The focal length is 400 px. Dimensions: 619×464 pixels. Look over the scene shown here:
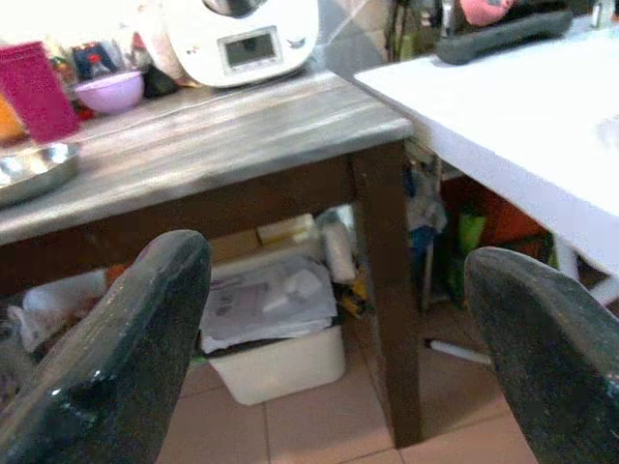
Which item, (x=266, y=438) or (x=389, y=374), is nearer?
(x=389, y=374)

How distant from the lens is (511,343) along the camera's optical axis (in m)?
0.081

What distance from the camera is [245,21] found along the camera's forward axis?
73.4cm

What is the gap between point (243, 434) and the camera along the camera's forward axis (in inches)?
36.36

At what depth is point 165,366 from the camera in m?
0.073

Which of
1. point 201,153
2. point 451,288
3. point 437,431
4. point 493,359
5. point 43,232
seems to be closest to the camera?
point 493,359

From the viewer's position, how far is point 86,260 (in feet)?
1.472

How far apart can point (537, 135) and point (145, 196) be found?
371 millimetres

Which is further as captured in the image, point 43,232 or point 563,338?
point 43,232

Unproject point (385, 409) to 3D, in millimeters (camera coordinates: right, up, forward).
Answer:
(151, -366, 801)

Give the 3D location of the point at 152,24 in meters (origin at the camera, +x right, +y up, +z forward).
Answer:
(-0.355, 0.460, 0.860)

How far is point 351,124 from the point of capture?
1.455ft

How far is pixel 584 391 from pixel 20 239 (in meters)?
0.480

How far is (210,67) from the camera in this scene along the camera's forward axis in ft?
2.381

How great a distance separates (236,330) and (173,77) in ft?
1.986

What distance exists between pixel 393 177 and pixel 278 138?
0.142 metres

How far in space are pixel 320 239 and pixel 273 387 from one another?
389mm

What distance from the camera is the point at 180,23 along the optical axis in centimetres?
74.0

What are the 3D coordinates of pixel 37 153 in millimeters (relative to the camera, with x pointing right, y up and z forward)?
(-371, 106, 523)

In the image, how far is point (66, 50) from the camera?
2.885 feet

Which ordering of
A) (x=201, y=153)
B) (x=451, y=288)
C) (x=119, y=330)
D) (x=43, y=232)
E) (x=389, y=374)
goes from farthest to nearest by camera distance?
(x=451, y=288) → (x=389, y=374) → (x=201, y=153) → (x=43, y=232) → (x=119, y=330)

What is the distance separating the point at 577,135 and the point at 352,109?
25.6cm

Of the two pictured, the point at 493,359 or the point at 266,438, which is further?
the point at 266,438
